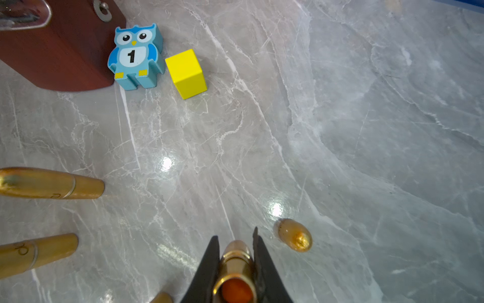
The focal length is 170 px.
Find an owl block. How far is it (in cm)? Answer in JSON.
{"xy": [135, 63], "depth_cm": 18.3}
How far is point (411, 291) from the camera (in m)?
0.14
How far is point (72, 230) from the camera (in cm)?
15.6
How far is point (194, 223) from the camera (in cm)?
15.5
